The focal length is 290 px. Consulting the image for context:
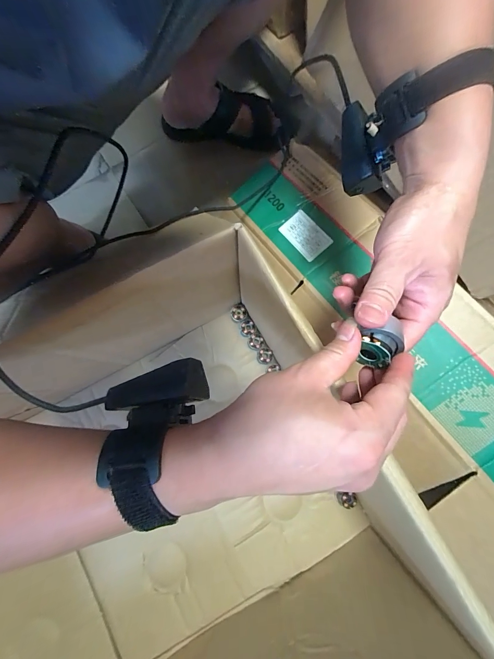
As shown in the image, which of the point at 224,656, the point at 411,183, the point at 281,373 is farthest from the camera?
the point at 224,656

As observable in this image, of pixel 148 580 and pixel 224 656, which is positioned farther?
pixel 148 580

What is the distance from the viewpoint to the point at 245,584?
0.482 m

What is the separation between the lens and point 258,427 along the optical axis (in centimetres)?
16.4

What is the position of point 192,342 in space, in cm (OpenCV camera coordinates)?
(-10.3, 2.5, 55.5)

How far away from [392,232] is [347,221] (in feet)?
0.969

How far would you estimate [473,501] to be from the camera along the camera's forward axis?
39.0cm

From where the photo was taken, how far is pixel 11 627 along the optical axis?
463 millimetres

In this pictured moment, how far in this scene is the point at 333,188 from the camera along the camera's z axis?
0.491 meters

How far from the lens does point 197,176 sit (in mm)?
634

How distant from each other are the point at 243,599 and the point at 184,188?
30.64 inches

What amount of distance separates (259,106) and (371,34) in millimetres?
450

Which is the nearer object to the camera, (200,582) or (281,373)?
(281,373)

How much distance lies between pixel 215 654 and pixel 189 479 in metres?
0.504

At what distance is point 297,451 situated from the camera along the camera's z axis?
0.512 ft

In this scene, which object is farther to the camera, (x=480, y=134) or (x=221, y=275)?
(x=221, y=275)

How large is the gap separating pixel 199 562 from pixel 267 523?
5.25 inches

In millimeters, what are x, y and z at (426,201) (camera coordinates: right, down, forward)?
(120, -86, 196)

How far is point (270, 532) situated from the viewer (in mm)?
492

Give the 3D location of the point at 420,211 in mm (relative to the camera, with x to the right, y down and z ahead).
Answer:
(116, -78, 196)

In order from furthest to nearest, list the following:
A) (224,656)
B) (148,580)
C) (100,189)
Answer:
(100,189) → (148,580) → (224,656)

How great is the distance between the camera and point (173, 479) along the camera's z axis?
0.158 meters

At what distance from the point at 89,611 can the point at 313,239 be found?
0.724 m
